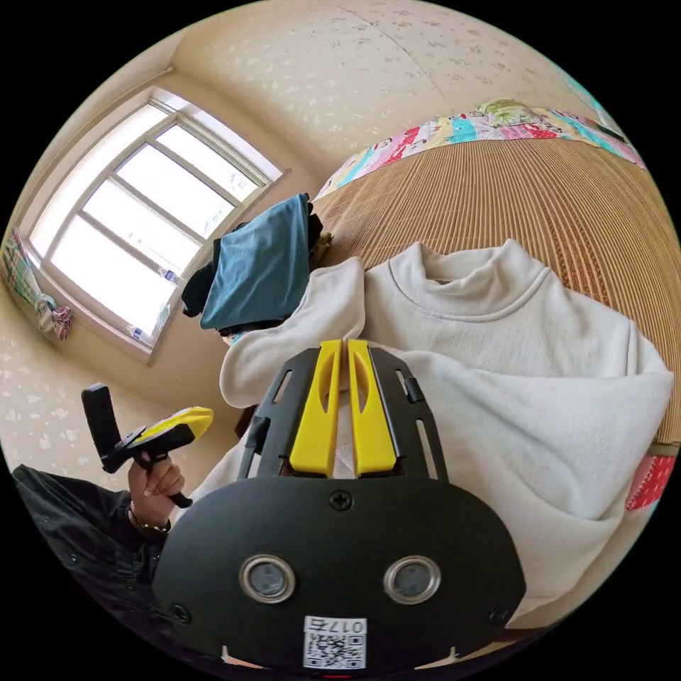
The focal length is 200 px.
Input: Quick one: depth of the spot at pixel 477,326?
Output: 0.200 metres or so.
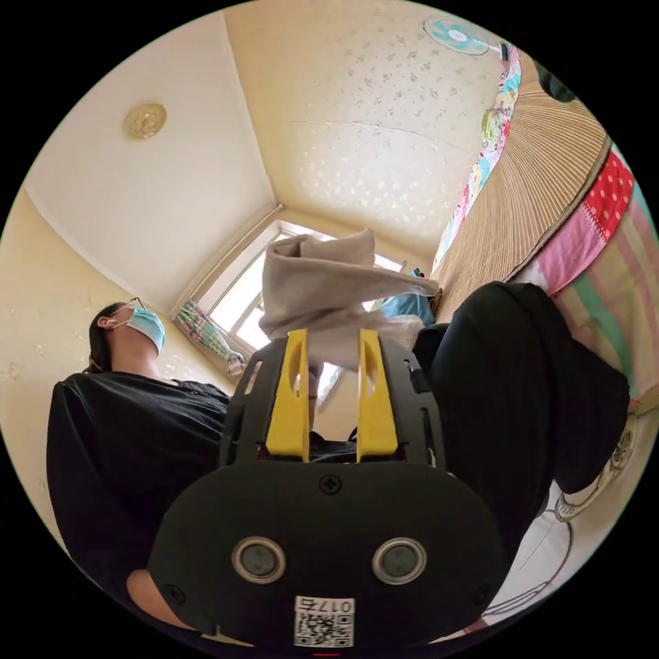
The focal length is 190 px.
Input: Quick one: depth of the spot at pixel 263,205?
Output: 3.001 metres or so.
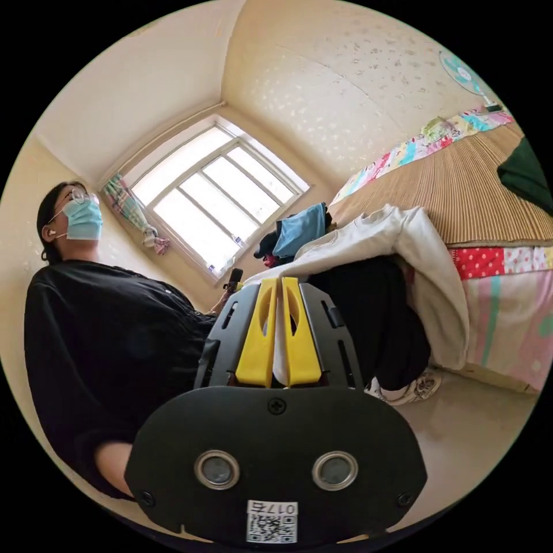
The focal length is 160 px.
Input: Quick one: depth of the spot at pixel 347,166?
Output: 1.945 metres or so.
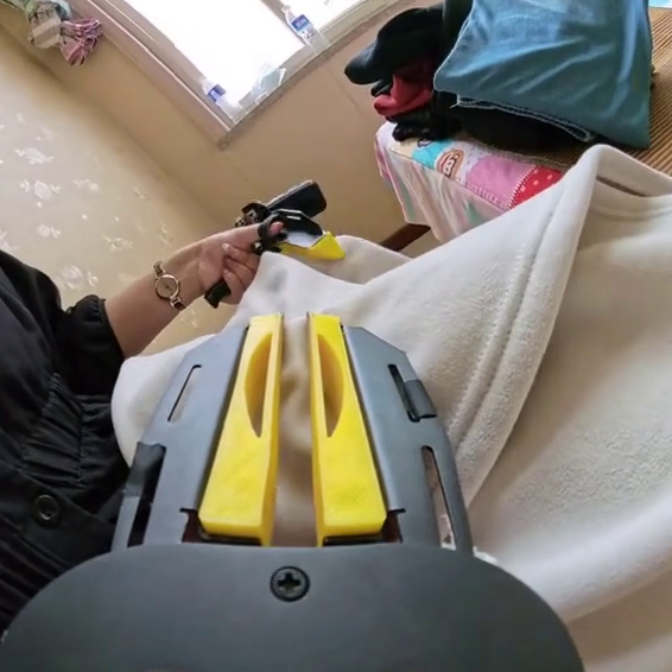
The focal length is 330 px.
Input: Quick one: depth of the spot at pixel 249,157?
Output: 1.488 metres or so.
